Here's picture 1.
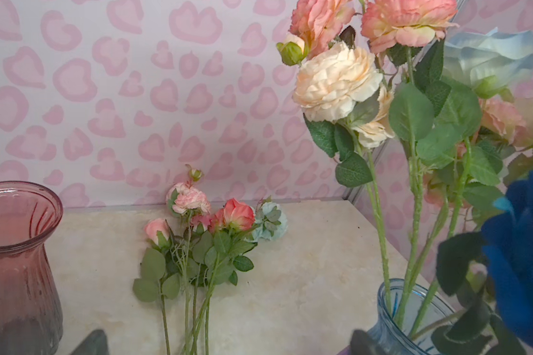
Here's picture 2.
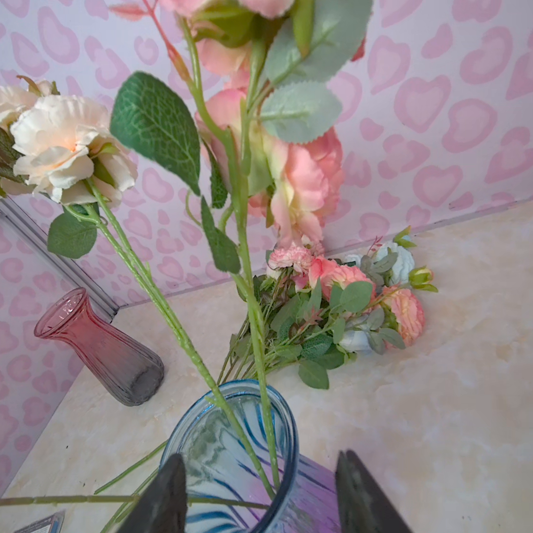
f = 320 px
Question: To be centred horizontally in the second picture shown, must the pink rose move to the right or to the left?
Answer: left

